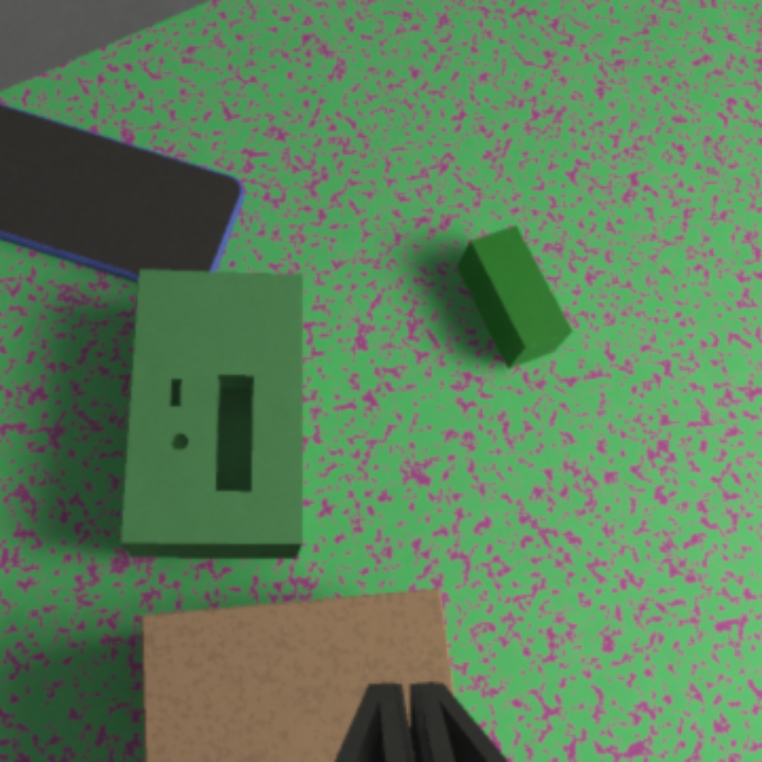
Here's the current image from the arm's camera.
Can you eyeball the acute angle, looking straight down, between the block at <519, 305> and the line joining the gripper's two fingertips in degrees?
69 deg.

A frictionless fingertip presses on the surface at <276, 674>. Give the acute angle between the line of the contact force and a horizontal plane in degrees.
90 deg.

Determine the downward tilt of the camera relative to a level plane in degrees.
68 deg.

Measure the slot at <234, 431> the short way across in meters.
0.016 m.

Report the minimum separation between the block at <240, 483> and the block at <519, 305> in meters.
0.091 m.

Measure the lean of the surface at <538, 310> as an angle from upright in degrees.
90 deg.

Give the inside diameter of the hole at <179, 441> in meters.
0.008 m.

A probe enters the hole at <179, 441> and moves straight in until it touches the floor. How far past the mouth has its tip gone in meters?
0.005 m.

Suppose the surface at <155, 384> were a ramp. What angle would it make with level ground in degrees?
0 deg.

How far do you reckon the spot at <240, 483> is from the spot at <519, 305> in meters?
0.165 m.

